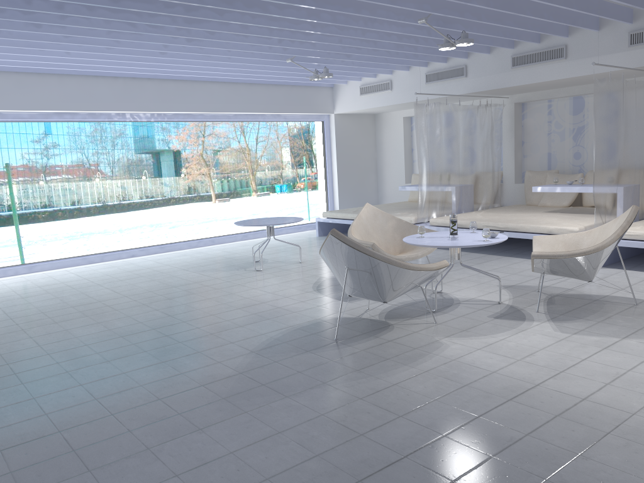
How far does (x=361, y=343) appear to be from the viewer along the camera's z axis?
3698 millimetres

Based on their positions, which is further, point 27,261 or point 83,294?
point 27,261

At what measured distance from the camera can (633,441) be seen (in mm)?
2296

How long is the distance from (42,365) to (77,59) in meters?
4.14

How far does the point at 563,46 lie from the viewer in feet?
21.2

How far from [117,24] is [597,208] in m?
4.83

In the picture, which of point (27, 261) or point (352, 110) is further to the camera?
point (352, 110)

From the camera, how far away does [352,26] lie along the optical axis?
17.5ft

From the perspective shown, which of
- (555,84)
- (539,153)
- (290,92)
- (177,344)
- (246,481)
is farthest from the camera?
(290,92)

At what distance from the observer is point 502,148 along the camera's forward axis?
820 centimetres

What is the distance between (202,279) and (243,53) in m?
2.70

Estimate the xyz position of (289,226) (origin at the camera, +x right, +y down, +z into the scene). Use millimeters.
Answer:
(-555, -253, 9559)

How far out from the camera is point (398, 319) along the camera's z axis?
4.17 metres

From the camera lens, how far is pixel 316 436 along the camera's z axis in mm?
2479

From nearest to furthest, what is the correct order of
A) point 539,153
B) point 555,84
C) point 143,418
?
1. point 143,418
2. point 555,84
3. point 539,153

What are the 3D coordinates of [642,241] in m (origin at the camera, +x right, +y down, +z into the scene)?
(2.99, 0.00, 5.21)

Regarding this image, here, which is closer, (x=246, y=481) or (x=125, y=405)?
(x=246, y=481)

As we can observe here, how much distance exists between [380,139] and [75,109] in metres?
5.34

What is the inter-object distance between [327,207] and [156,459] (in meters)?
7.91

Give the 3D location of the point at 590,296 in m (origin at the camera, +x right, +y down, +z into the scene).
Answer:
(2.18, 0.45, 4.52)

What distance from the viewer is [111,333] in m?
4.25

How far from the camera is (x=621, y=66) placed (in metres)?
5.62

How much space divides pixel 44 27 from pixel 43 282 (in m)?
2.88
